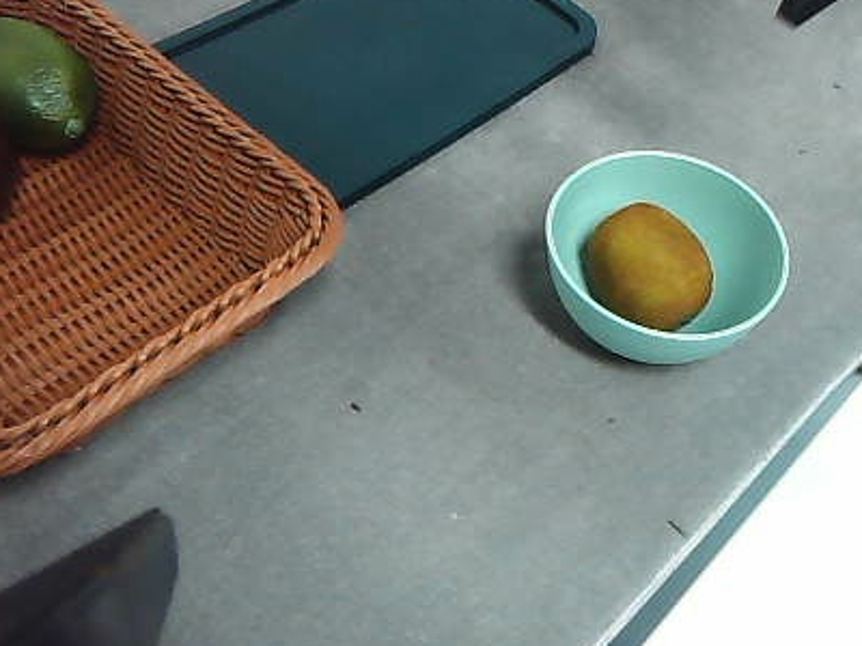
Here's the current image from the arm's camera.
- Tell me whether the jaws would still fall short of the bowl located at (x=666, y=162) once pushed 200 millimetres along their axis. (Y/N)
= Y
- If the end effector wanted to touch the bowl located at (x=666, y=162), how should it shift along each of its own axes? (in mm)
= right 65; down 44; forward 402
